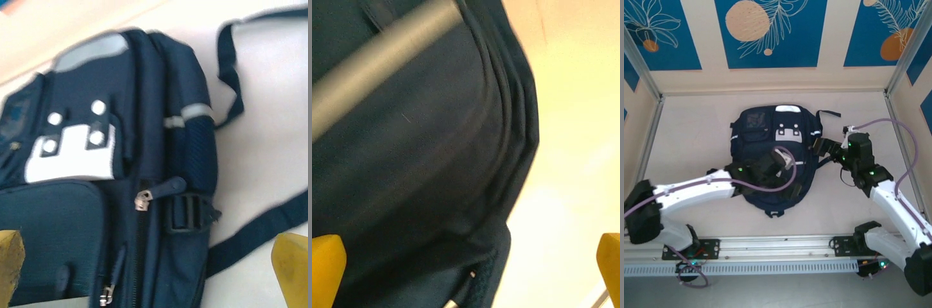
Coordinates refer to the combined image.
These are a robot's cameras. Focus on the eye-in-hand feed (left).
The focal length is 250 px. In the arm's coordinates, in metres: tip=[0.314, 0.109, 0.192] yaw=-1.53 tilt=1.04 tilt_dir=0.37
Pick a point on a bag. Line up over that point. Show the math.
Bag: at (68, 218)
Spot straight below the gripper: (239, 269)
Gap right in the picture ~ -0.116 m
Gap up in the picture ~ 0.037 m
Picture right, in the arm's axes = (cos(yaw), sin(yaw)) = (cos(-1.53), sin(-1.53)) = (0.041, -0.999)
Picture up, in the arm's axes = (-sin(yaw), cos(yaw)) = (0.999, 0.041)
Move = gap right * picture right + gap up * picture up = -0.116 * (0.041, -0.999) + 0.037 * (0.999, 0.041) = (0.032, 0.117) m
Target = tip + move = (0.314, 0.109) + (0.032, 0.117) = (0.346, 0.226) m
Distance to move = sqrt(0.032**2 + 0.117**2) = 0.121 m
Lined up to begin with (within 0.02 m)? 0.121 >= 0.02, so no
